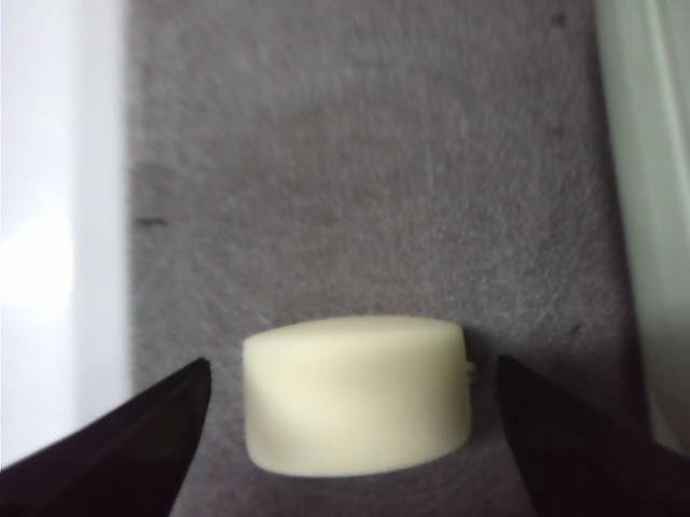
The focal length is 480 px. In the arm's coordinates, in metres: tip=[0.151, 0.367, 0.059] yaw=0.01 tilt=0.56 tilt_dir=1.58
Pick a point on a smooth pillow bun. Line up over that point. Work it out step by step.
Smooth pillow bun: at (355, 393)
Spot straight below the gripper: (357, 373)
Offset right in the picture: about 0.000 m
Offset up in the picture: about -0.004 m
Picture right, in the arm's axes = (cos(yaw), sin(yaw)) = (cos(0.01), sin(0.01)) = (1.000, 0.010)
Picture up, in the arm's axes = (-sin(yaw), cos(yaw)) = (-0.010, 1.000)
Move = offset right * picture right + offset up * picture up = 0.000 * (1.000, 0.010) + (-0.004) * (-0.010, 1.000) = (0.000, -0.004) m
Goal = tip + move = (0.151, 0.367) + (0.000, -0.004) = (0.151, 0.363) m
Distance to move = sqrt(0.000^2 + (-0.004)^2) = 0.004 m
Lined up already (within 0.02 m)? 0.004 < 0.02, so yes
